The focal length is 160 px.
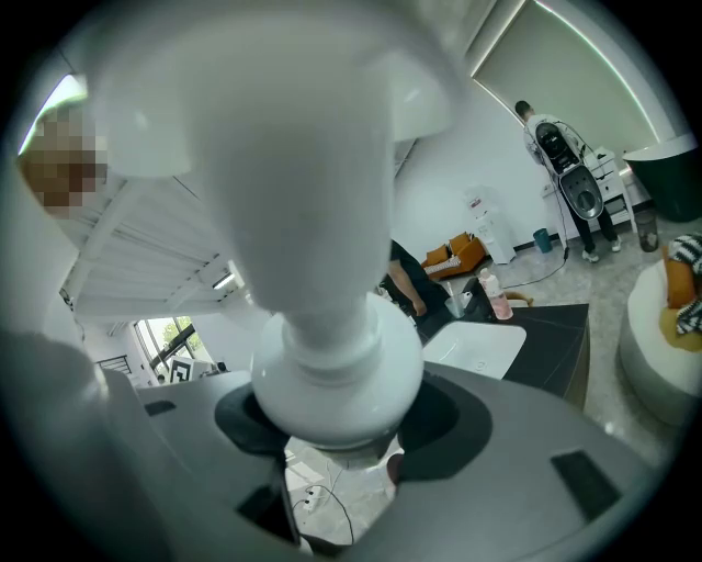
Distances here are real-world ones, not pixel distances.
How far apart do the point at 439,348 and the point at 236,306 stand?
4774 millimetres

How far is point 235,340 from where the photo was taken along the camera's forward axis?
3858 mm

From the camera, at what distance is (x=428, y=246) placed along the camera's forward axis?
3990 mm

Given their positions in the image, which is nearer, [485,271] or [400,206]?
[485,271]

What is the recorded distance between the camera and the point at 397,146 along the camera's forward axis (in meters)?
2.700

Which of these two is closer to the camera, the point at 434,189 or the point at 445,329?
the point at 445,329

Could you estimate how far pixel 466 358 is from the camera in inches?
23.53

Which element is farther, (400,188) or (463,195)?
(400,188)

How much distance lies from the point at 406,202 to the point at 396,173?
0.727m

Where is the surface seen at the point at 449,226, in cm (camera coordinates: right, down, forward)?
(207.5, -108.3, 308.3)

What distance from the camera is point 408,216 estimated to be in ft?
13.104

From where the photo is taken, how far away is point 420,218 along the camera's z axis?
3.673m

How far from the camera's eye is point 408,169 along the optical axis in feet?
10.099

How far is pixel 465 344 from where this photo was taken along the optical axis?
0.631m

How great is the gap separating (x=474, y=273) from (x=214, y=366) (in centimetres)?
341.6

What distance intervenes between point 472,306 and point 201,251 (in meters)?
3.181

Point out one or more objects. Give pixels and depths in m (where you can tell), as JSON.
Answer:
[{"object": "bottle", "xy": [498, 300], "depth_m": 0.479}, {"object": "dark slab", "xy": [548, 340]}]

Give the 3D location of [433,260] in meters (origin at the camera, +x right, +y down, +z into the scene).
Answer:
(2.047, -0.432, 3.781)
